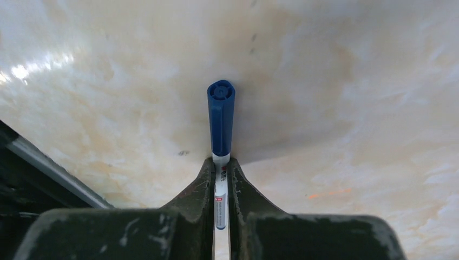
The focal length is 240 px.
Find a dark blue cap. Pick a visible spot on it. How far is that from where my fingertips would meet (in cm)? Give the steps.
Where the fingertips would meet: pixel (223, 164), depth: about 14.9 cm
Dark blue cap: pixel (220, 90), depth: about 10.4 cm
Ahead = object depth - fingertip depth = 10.4 - 14.9 = -4.5 cm
Right of the fingertips: about 0.0 cm
Down from the fingertips: about -3.9 cm
Total distance = sqrt(ahead^2 + right^2 + down^2) = sqrt((-4.5)^2 + 0.0^2 + (-3.9)^2) = 6.0 cm
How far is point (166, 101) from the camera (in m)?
0.116
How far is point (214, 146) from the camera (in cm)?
12.5
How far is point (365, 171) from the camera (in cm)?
15.6
